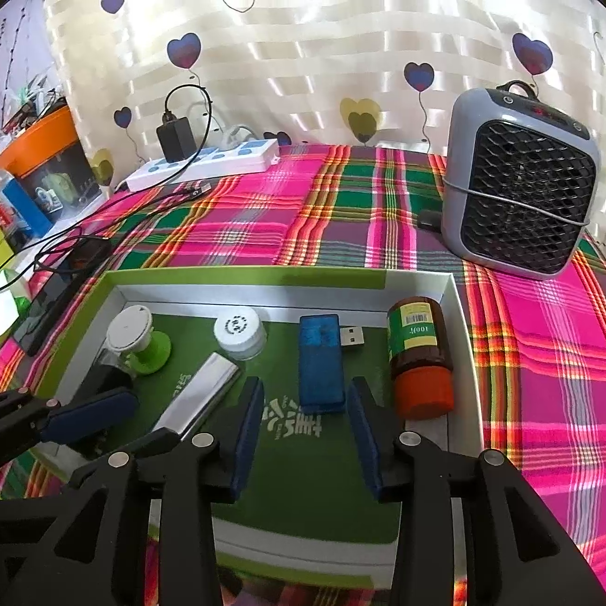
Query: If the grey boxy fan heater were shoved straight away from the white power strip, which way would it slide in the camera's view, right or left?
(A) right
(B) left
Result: A
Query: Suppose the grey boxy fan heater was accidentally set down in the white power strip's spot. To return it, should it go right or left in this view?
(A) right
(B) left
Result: A
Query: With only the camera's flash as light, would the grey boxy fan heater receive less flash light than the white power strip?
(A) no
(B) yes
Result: A
